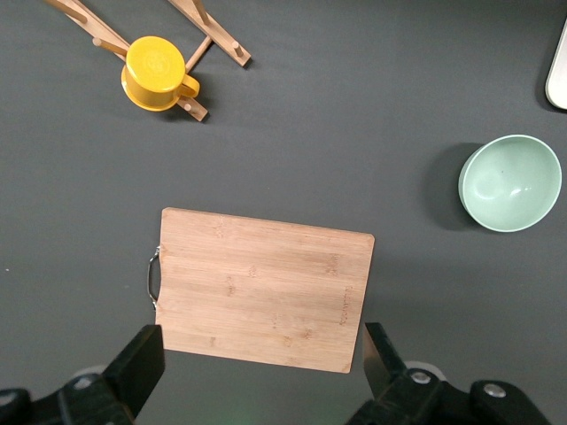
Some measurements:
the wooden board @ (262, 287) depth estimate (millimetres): 549
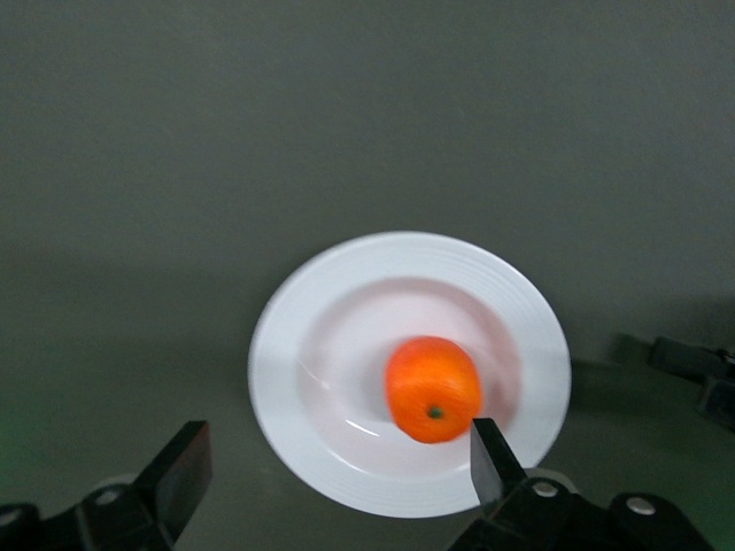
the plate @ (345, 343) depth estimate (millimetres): 321
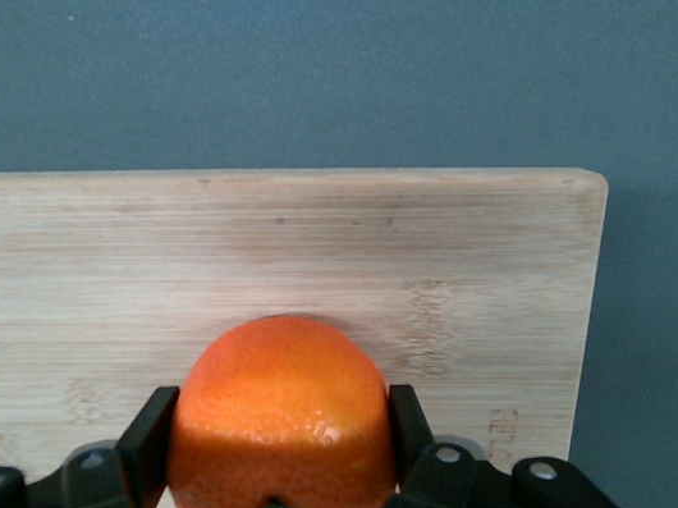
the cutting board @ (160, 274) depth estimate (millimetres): 165
